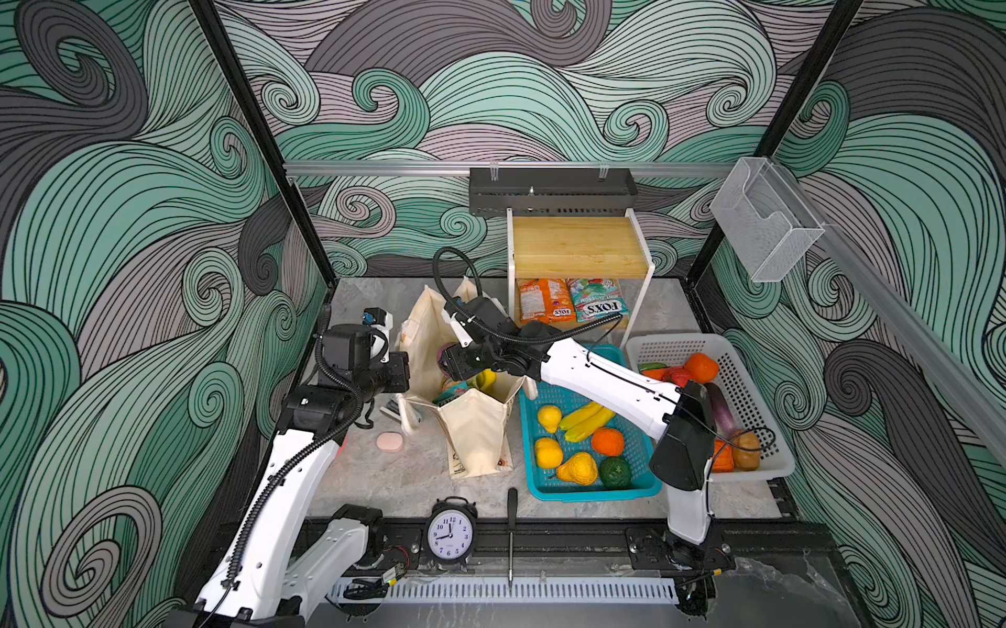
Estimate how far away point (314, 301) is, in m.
1.187
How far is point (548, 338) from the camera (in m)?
0.564
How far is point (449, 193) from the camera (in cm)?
104.3
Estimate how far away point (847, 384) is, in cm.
74.1
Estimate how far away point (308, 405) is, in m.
0.481
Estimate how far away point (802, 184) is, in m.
0.839
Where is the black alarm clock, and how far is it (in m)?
(450, 529), 0.748 m
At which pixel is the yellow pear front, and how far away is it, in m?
(581, 468), 0.794 m
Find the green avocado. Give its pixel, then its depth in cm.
(614, 473), 79.0 cm
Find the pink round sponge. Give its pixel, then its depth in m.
(385, 441), 0.875 m
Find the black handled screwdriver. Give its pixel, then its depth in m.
(512, 501), 0.799 m
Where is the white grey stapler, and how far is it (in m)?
(391, 408), 0.924 m
